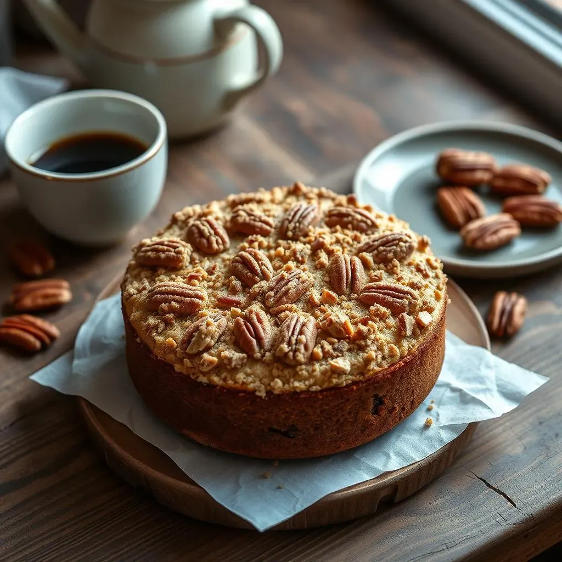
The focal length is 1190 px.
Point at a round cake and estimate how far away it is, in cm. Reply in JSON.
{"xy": [284, 322], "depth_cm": 55.6}
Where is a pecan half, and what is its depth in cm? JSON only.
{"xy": [465, 166], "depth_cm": 73.1}
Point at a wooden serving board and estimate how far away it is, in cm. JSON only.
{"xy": [325, 509], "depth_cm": 55.3}
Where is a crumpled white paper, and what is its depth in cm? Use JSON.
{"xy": [298, 479], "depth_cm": 56.1}
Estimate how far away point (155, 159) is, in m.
0.67
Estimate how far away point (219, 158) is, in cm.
78.1
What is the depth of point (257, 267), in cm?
58.3
